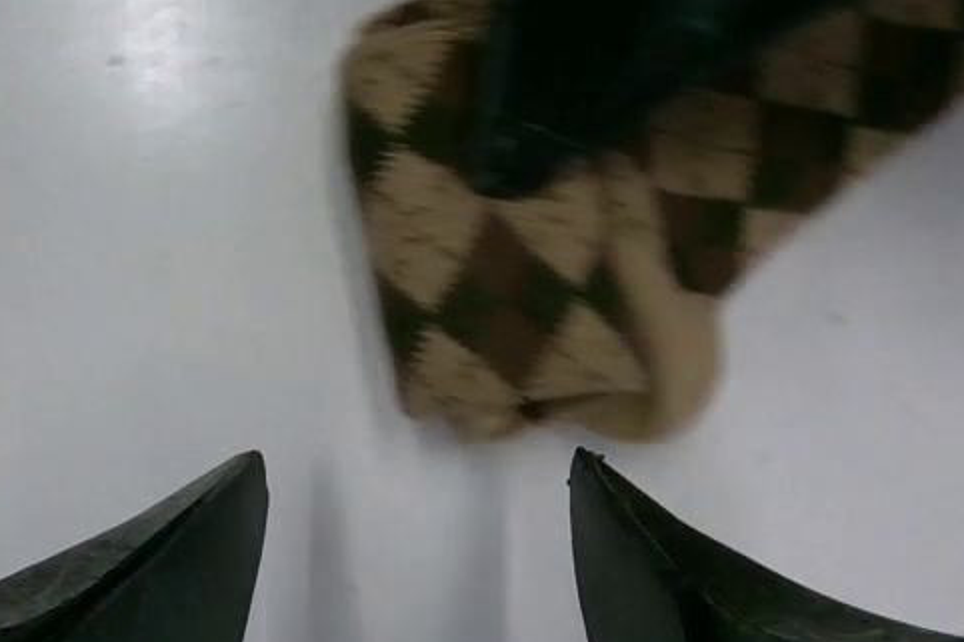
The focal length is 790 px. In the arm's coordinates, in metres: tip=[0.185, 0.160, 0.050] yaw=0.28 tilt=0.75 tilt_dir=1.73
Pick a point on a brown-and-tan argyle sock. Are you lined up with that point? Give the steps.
Brown-and-tan argyle sock: pixel (557, 305)
Going straight down, the gripper lands at: (402, 427)
Gap right in the image ≈ 0.031 m
Gap up in the image ≈ 0.031 m
Image right, in the arm's axes = (cos(yaw), sin(yaw)) = (cos(0.28), sin(0.28)) = (0.961, 0.276)
Image up, in the arm's axes = (-sin(yaw), cos(yaw)) = (-0.276, 0.961)
Move = gap right × image right + gap up × image up = 0.031 × (0.961, 0.276) + 0.031 × (-0.276, 0.961) = (0.021, 0.038) m
New position = tip + move = (0.185, 0.160) + (0.021, 0.038) = (0.206, 0.198) m
Length of the move = √(0.021² + 0.038²) = 0.043 m
Lined up (within 0.02 m)? 0.043 ≥ 0.02, so no
